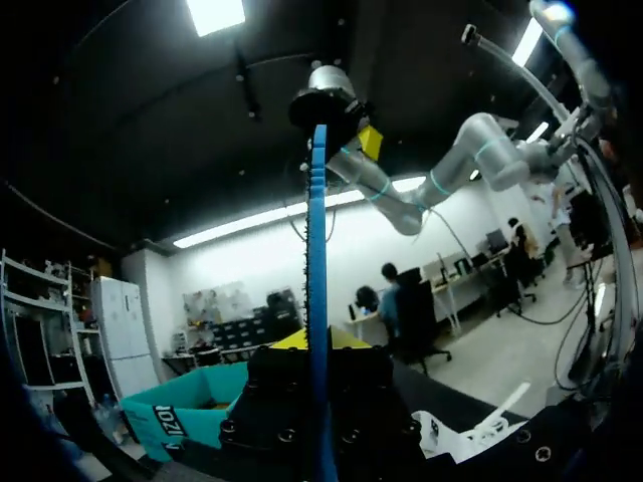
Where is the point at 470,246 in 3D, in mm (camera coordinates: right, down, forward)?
(2827, 2, 3320)

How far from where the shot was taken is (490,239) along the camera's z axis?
3193 mm

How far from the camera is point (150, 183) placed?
2304 millimetres

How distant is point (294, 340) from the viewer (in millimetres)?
95

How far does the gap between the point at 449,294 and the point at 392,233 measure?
138.8cm

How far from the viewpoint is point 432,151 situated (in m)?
3.49

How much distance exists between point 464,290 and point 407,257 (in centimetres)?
130.8

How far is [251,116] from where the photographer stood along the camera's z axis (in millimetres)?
1931

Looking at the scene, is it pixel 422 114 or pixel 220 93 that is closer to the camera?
pixel 220 93

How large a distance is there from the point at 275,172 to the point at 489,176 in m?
3.27

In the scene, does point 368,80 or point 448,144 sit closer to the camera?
point 368,80

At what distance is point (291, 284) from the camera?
10.219 feet

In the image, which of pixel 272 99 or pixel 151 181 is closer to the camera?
pixel 272 99

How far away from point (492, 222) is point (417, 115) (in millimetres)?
2774

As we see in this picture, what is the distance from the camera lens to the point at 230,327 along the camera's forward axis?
255.4cm

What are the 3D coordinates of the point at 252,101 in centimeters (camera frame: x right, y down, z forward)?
(-74.9, -156.5, 182.2)

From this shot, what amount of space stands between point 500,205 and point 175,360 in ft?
23.33

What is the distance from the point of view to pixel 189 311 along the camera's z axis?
296.9cm

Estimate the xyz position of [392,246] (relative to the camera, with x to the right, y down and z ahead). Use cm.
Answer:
(115.2, 0.2, 334.2)

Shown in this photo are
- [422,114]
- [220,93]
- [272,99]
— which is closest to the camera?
[220,93]

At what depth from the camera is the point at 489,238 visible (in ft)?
10.51

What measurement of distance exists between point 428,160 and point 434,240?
5.148 feet

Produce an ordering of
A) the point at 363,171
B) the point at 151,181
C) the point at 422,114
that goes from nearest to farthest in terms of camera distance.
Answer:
the point at 363,171
the point at 151,181
the point at 422,114
